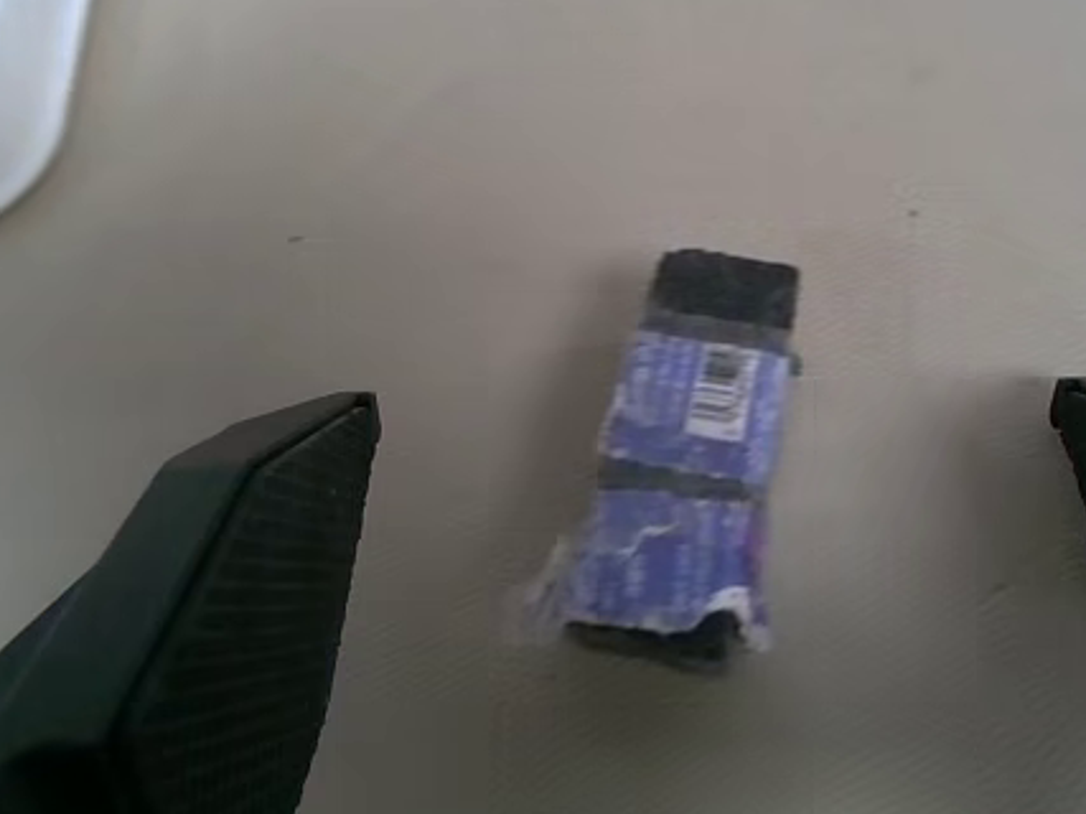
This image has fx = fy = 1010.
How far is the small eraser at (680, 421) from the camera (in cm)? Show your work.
Real size ≈ 4.1 cm
Opposite edges: (640, 655), (710, 254)
Size in pixels = √((710 - 640)² + (655 - 254)²) = 407 px
Distance = focal length × real size / size in pixels = 1010 × 4.1 / 407 = 10.2 cm
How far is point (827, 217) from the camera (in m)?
0.120
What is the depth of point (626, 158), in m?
0.128
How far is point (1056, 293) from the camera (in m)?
0.114
